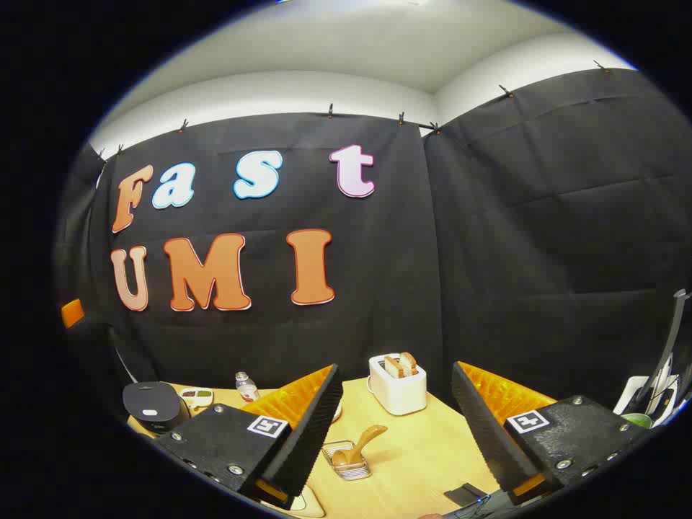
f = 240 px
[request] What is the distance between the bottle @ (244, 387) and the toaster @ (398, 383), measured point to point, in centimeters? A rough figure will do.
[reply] 44 cm.
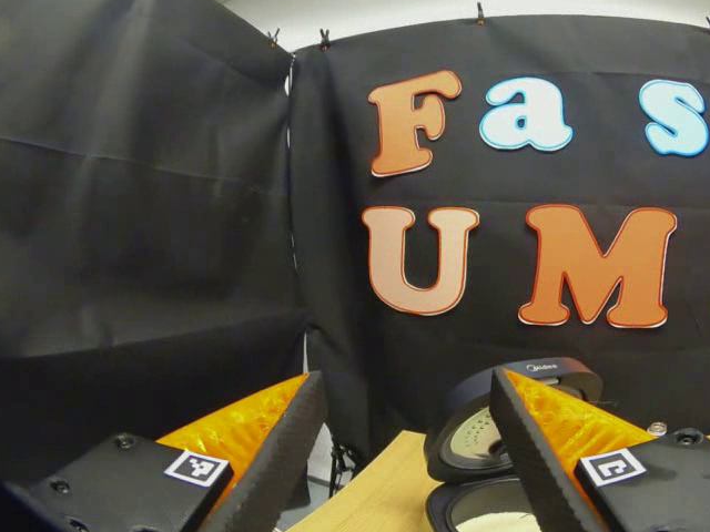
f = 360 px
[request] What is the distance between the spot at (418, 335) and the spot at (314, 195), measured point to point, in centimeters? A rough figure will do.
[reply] 53 cm.
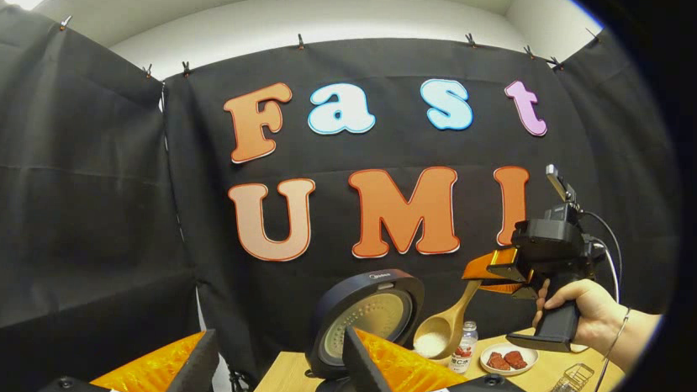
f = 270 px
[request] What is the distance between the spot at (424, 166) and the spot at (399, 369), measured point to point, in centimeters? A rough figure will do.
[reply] 83 cm.
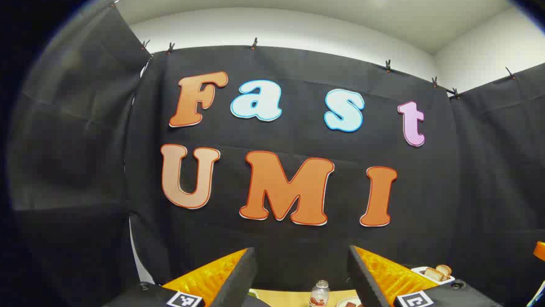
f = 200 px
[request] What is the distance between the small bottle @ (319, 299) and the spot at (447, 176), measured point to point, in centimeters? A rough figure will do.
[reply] 86 cm.
